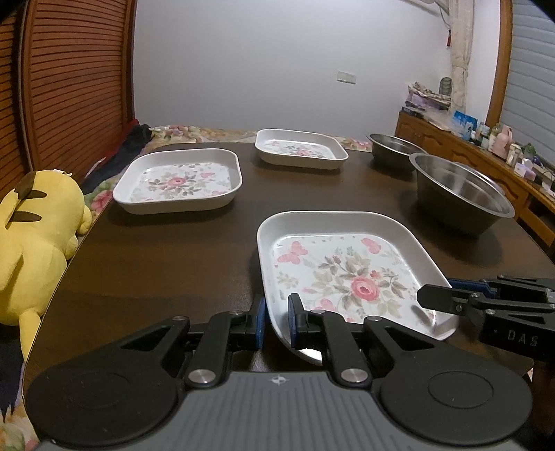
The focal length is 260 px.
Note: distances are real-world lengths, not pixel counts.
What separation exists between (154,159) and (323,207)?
24.9cm

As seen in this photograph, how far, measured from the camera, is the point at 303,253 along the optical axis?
20.2 cm

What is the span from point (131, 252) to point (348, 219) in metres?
0.198

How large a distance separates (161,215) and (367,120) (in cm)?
235.5

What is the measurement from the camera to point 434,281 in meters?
0.173

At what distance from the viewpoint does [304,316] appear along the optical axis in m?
0.109

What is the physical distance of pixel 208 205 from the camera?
25.6cm

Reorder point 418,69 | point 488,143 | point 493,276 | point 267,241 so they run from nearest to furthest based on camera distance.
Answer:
point 267,241
point 493,276
point 488,143
point 418,69

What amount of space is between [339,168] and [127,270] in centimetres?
33.7

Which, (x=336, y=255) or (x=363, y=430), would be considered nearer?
(x=363, y=430)

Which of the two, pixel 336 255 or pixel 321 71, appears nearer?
pixel 336 255

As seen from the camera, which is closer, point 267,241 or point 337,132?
point 267,241

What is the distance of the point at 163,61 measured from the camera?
1.614m

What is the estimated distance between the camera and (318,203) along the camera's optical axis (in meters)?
0.302

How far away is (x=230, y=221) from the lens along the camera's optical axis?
0.832 feet

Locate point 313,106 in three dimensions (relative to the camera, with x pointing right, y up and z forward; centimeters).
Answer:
(28.7, 117.3, 201.9)

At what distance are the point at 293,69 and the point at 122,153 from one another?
62.11 inches

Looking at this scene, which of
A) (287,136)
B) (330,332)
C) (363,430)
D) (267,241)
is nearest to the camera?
(363,430)

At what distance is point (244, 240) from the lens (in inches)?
9.18

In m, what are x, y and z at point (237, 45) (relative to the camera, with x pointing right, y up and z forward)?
(-0.356, 1.583, 1.628)

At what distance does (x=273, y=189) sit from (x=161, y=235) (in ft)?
0.495

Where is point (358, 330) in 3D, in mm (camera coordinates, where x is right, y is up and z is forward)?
(30, -34, 91)

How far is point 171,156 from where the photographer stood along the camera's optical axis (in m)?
0.337
